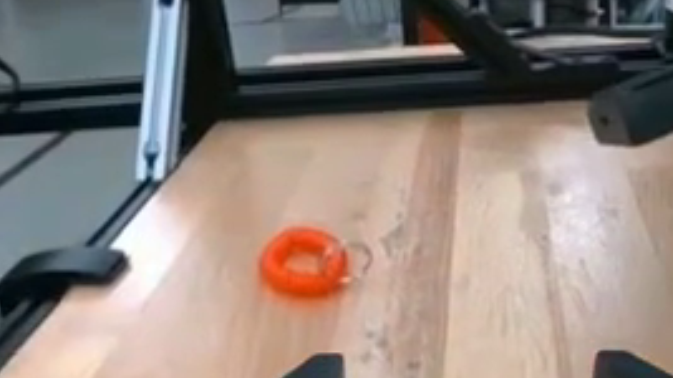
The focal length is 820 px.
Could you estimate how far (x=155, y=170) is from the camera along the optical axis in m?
0.524

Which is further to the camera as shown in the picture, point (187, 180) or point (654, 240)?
point (187, 180)

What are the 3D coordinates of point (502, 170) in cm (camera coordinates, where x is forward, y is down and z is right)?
(46.7, -1.1, 9.6)

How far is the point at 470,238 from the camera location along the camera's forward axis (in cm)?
39.5

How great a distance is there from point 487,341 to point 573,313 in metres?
0.039

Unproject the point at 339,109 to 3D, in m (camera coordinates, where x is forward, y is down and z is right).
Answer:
(0.598, -0.057, 0.003)

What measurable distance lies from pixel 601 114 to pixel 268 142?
291mm

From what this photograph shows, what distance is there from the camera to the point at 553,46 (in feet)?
2.077

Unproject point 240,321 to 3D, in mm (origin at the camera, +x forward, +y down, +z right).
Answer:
(349, 57, -40)

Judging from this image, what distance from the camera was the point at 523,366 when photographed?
295 millimetres

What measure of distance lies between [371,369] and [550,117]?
296mm

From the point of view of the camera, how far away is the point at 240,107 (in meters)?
0.607

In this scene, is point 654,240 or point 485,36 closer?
point 654,240

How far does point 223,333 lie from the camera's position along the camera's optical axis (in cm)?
34.2

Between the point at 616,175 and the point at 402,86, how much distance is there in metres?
0.188

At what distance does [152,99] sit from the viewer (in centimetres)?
54.2

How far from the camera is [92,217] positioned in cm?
50.0

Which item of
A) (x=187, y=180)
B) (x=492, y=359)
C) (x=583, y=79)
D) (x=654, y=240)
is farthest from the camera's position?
(x=583, y=79)

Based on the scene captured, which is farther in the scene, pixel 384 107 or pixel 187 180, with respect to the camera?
pixel 384 107

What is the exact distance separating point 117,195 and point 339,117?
0.166 metres

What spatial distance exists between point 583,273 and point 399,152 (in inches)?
7.31

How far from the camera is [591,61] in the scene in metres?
0.564

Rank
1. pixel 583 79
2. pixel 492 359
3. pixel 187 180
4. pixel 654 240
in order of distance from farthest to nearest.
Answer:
1. pixel 583 79
2. pixel 187 180
3. pixel 654 240
4. pixel 492 359
